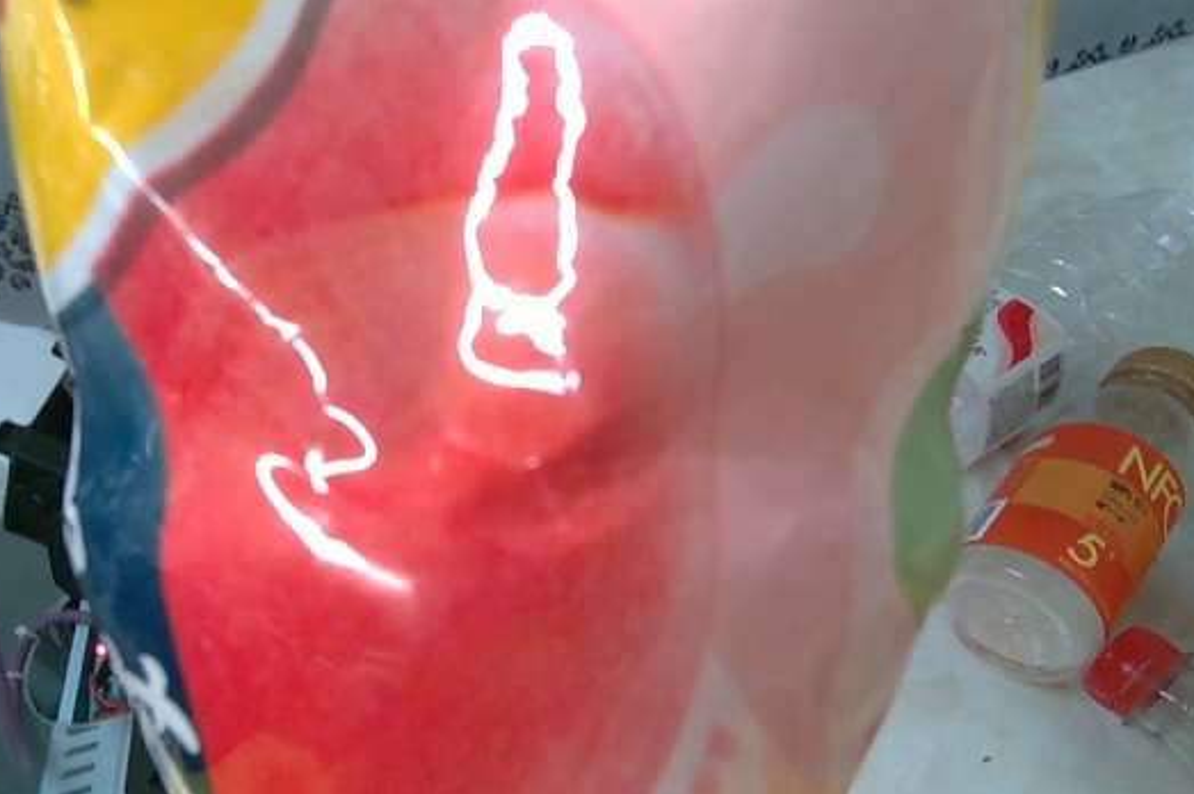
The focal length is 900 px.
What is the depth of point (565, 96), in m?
0.052
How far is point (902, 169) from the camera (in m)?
0.058
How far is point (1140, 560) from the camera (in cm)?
31.3
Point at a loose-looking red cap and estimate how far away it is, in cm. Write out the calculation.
Location: (1151, 676)
Edges: (1099, 704), (1166, 638)
Span in the image = sqrt((1166 - 1099)^2 + (704 - 638)^2) = 94 px
Actual span ≈ 3.0 cm
Depth = focal length * actual span / span in the image = 900 * 3.0 / 94 = 28.7 cm
